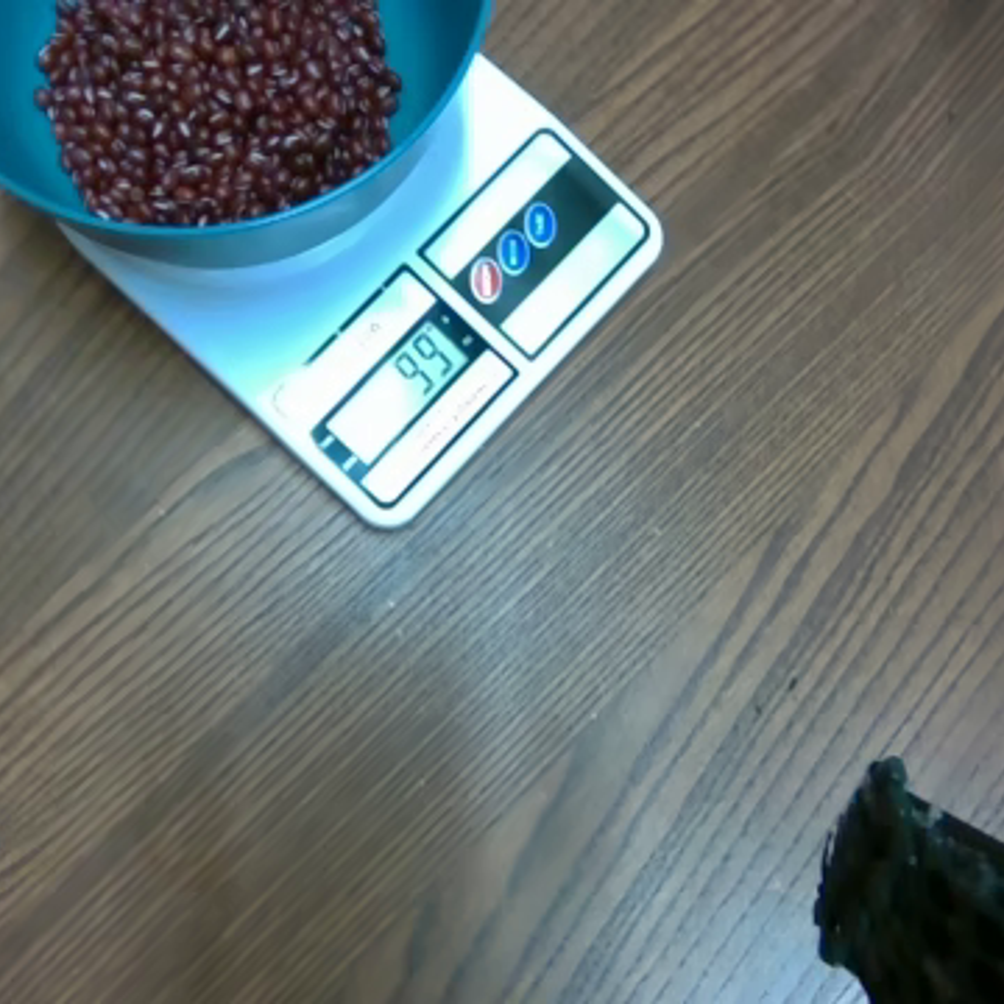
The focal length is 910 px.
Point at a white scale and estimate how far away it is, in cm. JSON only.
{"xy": [386, 338], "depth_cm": 31.3}
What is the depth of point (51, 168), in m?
0.290
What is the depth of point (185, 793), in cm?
30.7
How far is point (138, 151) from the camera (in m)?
0.288
